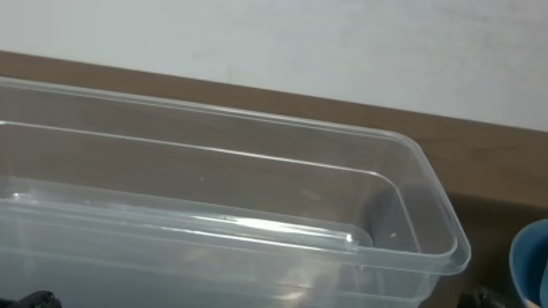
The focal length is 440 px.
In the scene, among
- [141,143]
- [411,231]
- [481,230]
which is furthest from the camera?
[481,230]

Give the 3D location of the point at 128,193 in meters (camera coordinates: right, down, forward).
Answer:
(-0.120, 0.033, 0.357)

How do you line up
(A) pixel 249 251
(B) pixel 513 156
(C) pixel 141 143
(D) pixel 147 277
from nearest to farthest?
(A) pixel 249 251 < (D) pixel 147 277 < (C) pixel 141 143 < (B) pixel 513 156

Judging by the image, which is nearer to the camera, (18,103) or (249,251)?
(249,251)

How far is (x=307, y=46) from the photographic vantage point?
58.3 centimetres

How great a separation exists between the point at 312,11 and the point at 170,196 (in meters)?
0.325

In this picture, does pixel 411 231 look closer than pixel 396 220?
Yes

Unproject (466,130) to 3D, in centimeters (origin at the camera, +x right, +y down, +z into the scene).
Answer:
(25.9, -3.2, 59.9)

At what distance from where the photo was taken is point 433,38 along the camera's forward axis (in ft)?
1.881

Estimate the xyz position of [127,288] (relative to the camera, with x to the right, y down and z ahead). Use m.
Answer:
(-0.079, 0.073, 0.233)

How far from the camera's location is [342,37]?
576 mm

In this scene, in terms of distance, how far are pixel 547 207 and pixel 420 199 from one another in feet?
0.907

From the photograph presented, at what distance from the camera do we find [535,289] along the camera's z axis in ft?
1.071

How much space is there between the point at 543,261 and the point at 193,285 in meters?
0.273

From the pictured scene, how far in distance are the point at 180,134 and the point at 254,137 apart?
0.055 meters

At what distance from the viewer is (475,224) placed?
0.416 metres

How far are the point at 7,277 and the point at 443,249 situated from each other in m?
0.236

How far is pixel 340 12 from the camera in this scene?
0.561 m

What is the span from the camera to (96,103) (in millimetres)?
310

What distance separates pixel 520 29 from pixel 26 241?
1.949ft

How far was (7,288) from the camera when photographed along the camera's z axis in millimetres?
241

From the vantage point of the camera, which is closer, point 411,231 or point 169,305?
point 169,305

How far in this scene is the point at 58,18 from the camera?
57.7cm
